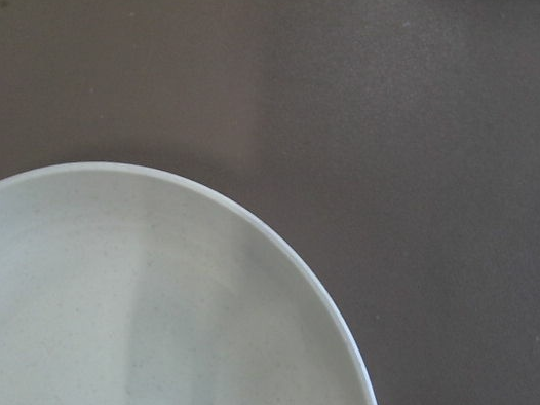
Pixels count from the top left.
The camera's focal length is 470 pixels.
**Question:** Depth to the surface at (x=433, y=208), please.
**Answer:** 17.7 cm

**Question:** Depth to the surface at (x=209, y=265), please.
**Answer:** 17.5 cm

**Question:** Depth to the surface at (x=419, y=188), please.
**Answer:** 17.9 cm

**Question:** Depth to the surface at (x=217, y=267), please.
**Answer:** 17.4 cm

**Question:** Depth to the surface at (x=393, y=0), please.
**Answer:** 19.2 cm

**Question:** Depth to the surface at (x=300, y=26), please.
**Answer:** 19.5 cm

